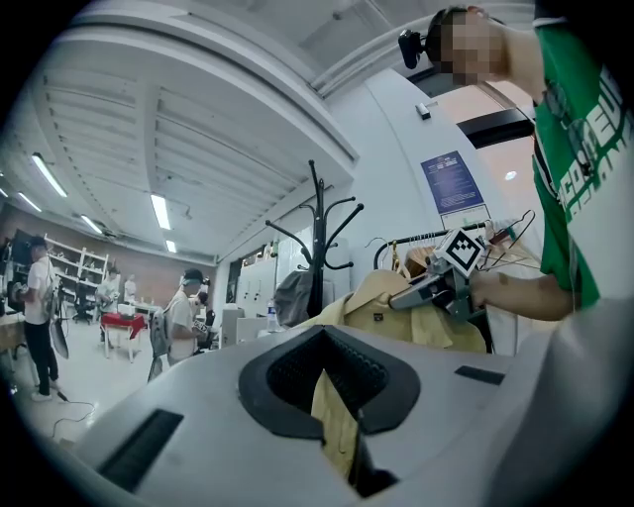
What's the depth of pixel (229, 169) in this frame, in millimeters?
1509

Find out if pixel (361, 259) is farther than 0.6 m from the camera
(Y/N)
Y

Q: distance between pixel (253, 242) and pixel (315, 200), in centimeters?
195.2

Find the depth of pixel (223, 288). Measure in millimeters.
3988

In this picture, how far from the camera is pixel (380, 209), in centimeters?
109.8

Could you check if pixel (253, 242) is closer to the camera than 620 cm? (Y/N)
Y

